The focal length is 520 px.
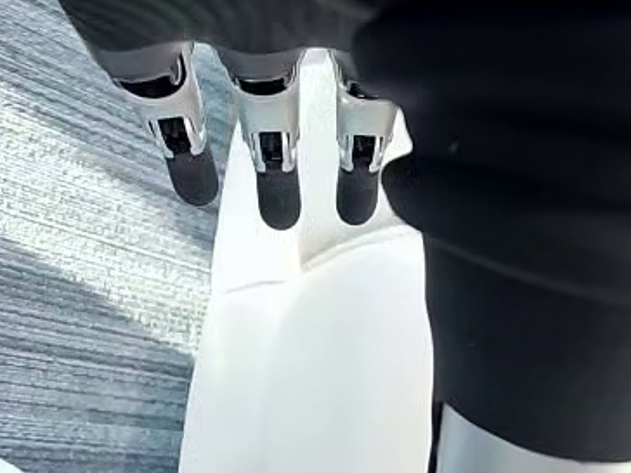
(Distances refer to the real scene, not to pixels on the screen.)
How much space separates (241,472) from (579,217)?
17.24 inches

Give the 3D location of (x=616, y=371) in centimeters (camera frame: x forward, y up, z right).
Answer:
(4.8, -1.3, 3.0)

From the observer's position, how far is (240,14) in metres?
0.079

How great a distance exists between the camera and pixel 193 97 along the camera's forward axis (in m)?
0.145

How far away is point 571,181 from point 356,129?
0.303 feet

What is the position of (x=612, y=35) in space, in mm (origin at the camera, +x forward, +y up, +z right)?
(46, 18, 26)

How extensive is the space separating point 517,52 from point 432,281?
0.087ft

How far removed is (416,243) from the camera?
1.169ft

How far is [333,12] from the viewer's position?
0.229ft

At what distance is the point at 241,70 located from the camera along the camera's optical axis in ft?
0.338

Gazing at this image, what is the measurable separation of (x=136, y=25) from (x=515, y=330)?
7.2cm

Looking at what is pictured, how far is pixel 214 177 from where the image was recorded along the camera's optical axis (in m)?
0.187

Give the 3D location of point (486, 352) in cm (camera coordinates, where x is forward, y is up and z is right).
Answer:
(5.5, -1.3, 1.9)

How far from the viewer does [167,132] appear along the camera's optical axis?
0.506 ft

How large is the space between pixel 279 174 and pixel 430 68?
0.422 feet

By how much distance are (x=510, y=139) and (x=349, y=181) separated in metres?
0.113

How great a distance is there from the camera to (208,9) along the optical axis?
0.080 meters

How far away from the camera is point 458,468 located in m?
0.061
